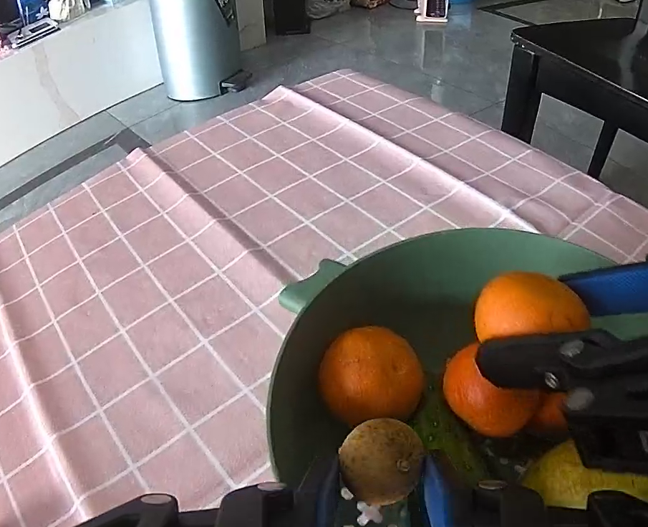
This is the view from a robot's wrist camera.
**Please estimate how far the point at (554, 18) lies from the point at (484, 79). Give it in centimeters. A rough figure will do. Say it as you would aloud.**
ninety-six centimetres

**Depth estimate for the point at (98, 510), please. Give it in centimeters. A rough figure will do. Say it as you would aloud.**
twenty-four centimetres

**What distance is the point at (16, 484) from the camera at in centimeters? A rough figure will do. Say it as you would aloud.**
twenty-six centimetres

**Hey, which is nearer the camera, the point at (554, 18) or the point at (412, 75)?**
the point at (412, 75)

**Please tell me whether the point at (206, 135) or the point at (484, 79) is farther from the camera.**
the point at (484, 79)

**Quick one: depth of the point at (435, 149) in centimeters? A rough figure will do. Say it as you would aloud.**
forty-seven centimetres

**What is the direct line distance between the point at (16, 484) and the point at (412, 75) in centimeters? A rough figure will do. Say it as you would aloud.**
one hundred fifty-nine centimetres

